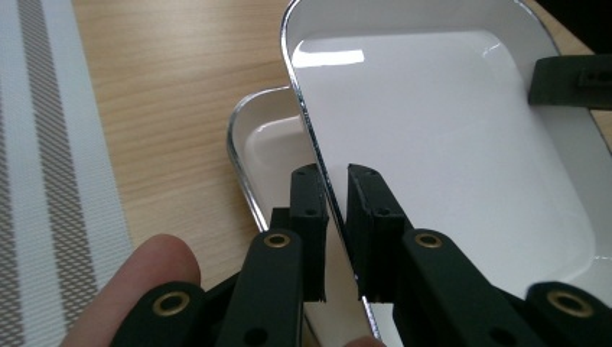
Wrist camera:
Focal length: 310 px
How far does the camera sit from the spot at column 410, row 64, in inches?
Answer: Around 6.5 inches
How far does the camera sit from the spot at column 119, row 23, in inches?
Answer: Around 7.4 inches
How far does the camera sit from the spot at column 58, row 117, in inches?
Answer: Around 5.8 inches
